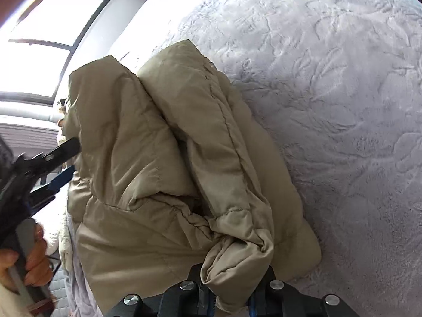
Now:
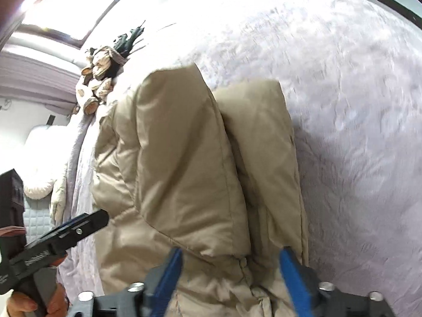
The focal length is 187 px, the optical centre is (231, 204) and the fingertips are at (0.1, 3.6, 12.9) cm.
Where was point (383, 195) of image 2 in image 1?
[349, 83]
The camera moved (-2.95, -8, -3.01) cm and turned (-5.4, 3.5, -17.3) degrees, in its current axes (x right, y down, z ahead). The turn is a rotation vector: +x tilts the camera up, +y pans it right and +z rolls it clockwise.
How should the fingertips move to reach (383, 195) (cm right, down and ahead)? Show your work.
In image 1: (349, 83)
Lens distortion: too large to triangulate
Estimated depth ≈ 15.4 cm
Right of the camera ≈ 16.8 cm
Down from the camera ≈ -1.0 cm
From the fingertips = (right, down, depth) - fingertips = (16.8, -1.0, 15.4) - (0.1, 3.6, 12.9) = (16.7, -4.6, 2.5) cm
Between the fingers? no
